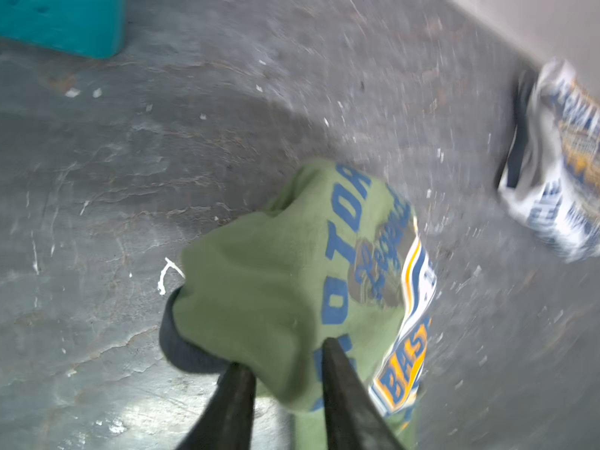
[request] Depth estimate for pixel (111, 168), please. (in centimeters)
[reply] 17.4
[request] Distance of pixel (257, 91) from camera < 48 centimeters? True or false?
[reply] true
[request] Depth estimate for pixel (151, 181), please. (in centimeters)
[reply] 18.5
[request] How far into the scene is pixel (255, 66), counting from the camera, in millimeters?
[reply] 224
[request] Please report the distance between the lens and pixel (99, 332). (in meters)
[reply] 0.168
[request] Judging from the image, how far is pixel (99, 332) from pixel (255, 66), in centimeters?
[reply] 23.2
